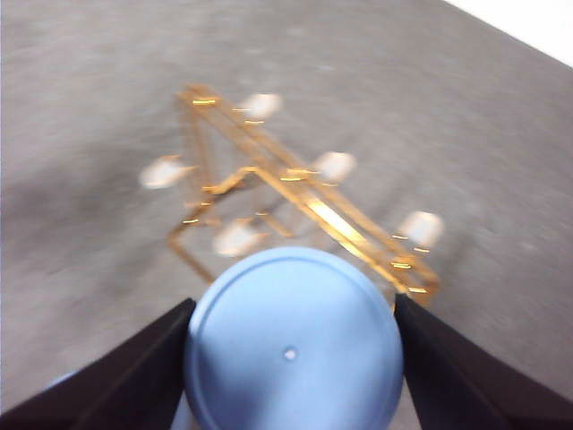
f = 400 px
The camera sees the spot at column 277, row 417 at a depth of 9.7 cm.
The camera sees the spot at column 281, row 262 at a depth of 10.8 cm.
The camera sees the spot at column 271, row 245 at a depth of 42.5 cm.
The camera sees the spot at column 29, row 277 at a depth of 40.4 cm.
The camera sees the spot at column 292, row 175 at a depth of 26.4 cm.
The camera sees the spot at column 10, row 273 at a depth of 40.5 cm.
